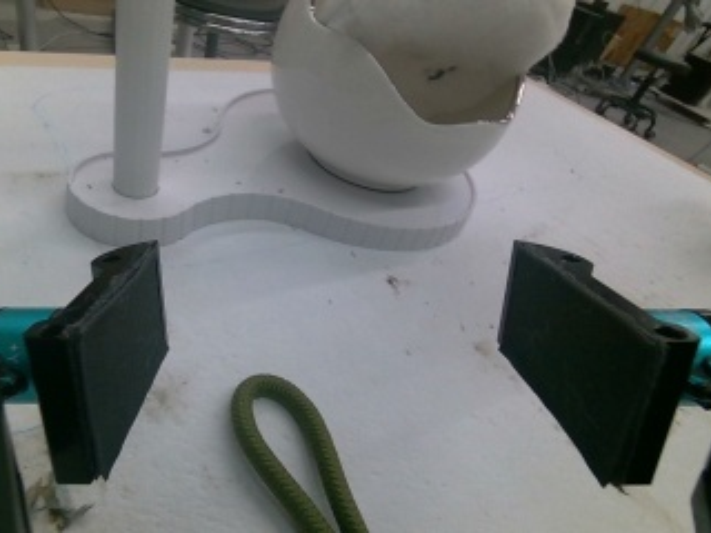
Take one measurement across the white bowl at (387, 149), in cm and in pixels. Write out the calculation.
Actual size ≈ 11.9 cm
Edges: (275, 71), (490, 149)
Size in the image = √((490 - 275)² + (149 - 71)²) = 229 px
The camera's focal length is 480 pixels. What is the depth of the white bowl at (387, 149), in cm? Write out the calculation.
Depth = focal length · actual size / size in the image = 480 · 11.9 / 229 = 24.9 cm
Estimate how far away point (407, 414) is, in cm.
18.1
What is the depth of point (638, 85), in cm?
356.6
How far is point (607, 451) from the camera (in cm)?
7.5
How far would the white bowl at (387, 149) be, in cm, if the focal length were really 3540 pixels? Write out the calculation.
Depth = focal length · actual size / size in the image = 3540 · 11.9 / 229 = 184.0 cm
